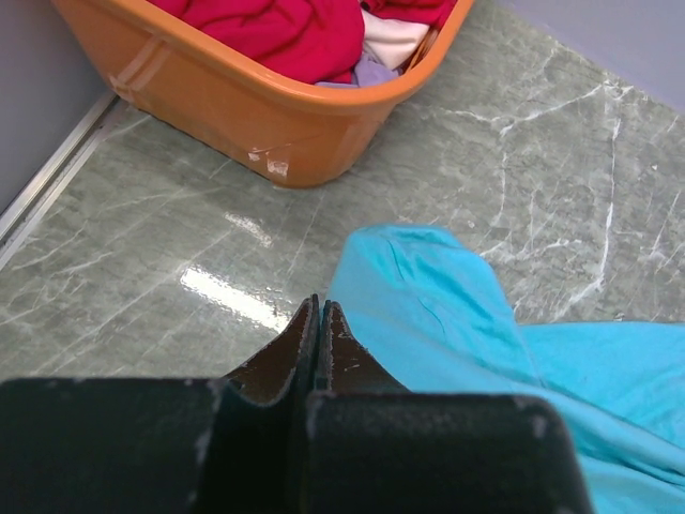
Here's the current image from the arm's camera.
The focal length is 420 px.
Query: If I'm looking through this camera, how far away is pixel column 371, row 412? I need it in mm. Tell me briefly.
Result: I'd estimate 32 mm.
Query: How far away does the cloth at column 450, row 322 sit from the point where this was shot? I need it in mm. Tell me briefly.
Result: 320 mm, roughly.
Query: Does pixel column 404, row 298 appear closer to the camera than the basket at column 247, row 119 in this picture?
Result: nope
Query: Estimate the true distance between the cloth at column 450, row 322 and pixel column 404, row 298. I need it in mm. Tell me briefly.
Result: Around 41 mm, point to point.
